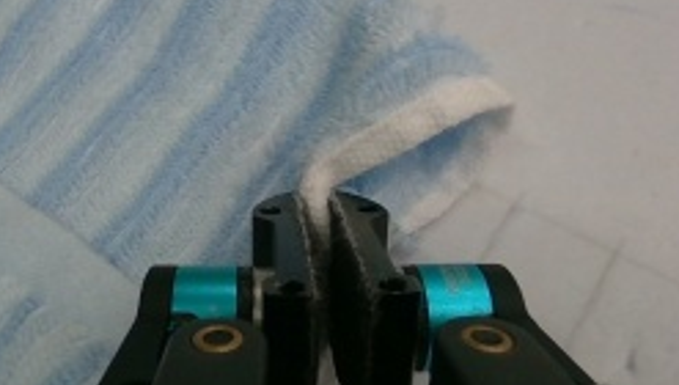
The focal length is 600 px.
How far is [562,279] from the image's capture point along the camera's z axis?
4.50 inches

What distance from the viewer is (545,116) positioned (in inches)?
5.23

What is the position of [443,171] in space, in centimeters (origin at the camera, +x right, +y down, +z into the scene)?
(1.9, -0.4, 11.3)

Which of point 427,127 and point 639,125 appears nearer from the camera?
point 427,127

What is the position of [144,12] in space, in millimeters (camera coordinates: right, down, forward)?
(-50, -46, 149)

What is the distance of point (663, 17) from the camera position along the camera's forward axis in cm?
14.7

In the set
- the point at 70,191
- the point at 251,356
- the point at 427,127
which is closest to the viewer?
the point at 251,356

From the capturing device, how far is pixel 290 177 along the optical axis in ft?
0.359

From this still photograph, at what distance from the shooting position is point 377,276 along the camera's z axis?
0.076 meters

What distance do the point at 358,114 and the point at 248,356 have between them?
0.179ft

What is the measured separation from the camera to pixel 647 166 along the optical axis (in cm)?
12.6

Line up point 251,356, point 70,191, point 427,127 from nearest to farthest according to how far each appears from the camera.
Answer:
point 251,356 < point 427,127 < point 70,191

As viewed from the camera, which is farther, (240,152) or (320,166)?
(240,152)

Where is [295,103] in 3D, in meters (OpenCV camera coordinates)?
(-0.010, -0.019, 0.129)

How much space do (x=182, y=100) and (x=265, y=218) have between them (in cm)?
5.5

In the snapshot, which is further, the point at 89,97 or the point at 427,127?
the point at 89,97

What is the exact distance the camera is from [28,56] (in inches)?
5.63

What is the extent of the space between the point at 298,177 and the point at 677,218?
7.1cm

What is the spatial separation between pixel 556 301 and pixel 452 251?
0.020 meters

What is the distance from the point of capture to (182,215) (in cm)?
12.0

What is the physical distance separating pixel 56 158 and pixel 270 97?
5.0 cm

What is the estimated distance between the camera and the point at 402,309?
0.241 ft
